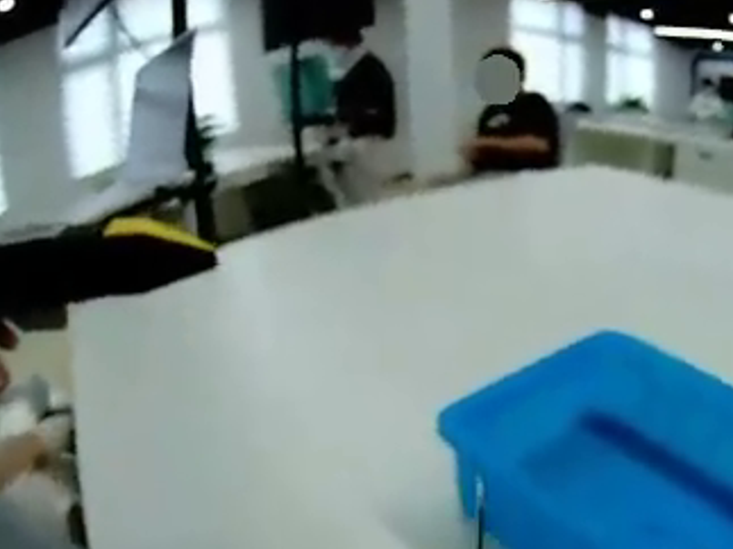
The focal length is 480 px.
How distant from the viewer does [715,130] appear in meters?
3.972

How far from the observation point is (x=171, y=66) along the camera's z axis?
0.728m

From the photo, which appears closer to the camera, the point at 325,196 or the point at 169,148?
the point at 169,148

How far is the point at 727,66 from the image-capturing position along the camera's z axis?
3825mm

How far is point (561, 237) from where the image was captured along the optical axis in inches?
22.57

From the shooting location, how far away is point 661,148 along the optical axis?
2.800 metres

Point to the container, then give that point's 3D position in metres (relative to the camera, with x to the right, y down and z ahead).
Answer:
(672,484), at (0.147, 0.099, 0.182)

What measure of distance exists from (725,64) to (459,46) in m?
3.127

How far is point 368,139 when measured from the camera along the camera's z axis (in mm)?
2236

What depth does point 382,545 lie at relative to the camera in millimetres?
190

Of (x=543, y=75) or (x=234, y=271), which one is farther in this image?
(x=543, y=75)

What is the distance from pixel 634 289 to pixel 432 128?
3.685 meters

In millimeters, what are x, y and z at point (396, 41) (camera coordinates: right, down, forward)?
(161, -2165, 4092)

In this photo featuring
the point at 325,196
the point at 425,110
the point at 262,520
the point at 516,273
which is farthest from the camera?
the point at 425,110

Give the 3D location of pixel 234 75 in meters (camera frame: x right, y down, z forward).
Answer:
(-1.155, -1.680, 3.706)

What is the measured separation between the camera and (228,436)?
286 millimetres

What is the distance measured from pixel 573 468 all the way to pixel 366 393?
0.144 metres

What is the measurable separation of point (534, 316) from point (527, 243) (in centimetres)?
20.2
